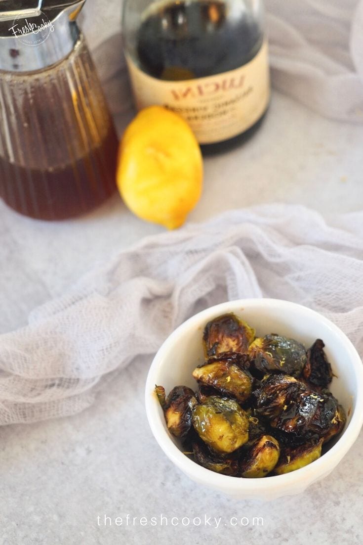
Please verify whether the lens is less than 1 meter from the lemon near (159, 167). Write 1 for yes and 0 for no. 1
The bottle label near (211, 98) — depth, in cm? Around 66.8 centimeters
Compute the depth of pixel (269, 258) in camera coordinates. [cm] Around 60.8 centimeters
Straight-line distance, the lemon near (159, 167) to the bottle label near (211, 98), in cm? Around 7.3 centimeters
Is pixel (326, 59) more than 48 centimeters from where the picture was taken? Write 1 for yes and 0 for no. 1
